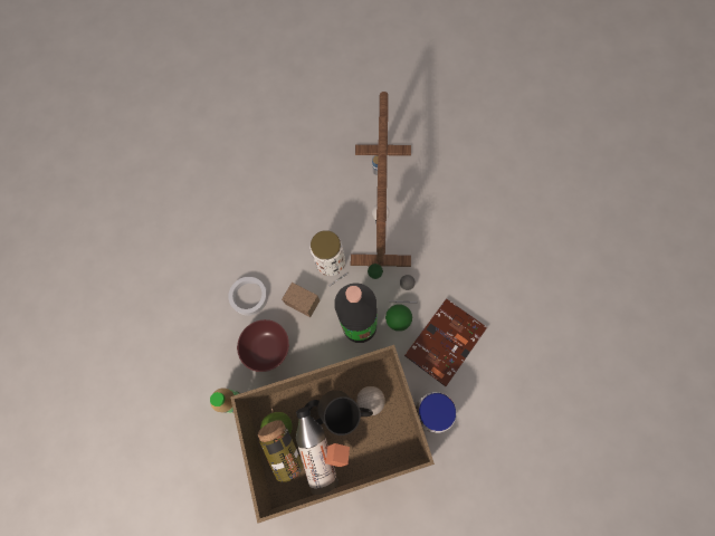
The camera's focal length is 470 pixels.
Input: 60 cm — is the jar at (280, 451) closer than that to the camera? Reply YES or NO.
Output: NO
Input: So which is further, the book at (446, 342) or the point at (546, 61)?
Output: point at (546, 61)
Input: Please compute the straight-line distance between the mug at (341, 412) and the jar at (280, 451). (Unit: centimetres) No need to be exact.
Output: 16
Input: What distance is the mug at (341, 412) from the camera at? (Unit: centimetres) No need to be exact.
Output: 108
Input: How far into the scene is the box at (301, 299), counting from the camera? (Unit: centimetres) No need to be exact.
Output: 116
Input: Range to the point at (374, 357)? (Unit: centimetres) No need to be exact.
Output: 111
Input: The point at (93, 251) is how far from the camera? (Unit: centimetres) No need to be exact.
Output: 129
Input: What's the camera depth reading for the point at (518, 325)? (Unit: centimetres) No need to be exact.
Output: 118
